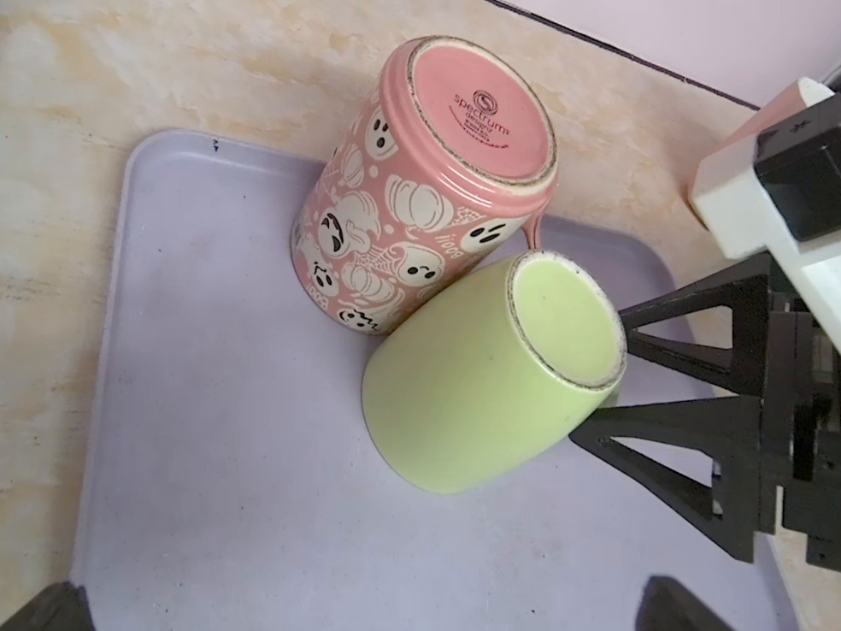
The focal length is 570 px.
### Would the test x < width / 2 evaluate to true for the lilac plastic tray at 238,601?
yes

### The lilac plastic tray at 238,601 gets reached by a sideways scan starting at the image centre if the scan goes which way, right or left?
left

